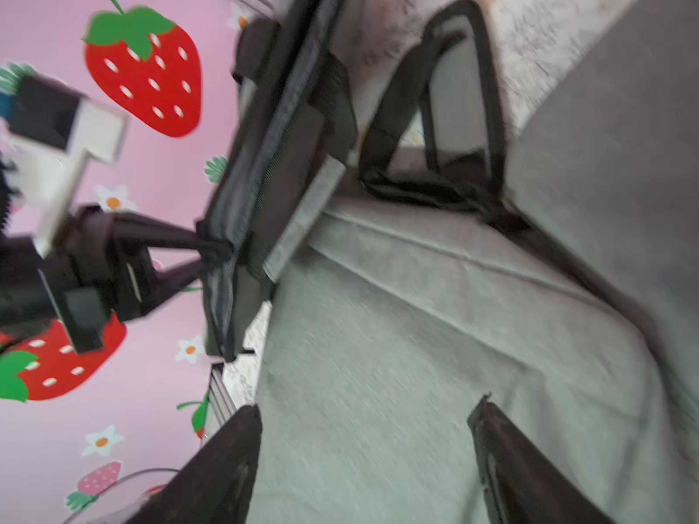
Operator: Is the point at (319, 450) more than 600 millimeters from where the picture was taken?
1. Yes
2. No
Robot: 2
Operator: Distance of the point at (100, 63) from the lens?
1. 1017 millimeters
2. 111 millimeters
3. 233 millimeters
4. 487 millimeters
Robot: 4
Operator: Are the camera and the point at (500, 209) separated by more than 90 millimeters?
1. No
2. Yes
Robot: 2
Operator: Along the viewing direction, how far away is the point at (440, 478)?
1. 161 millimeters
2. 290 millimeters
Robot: 1
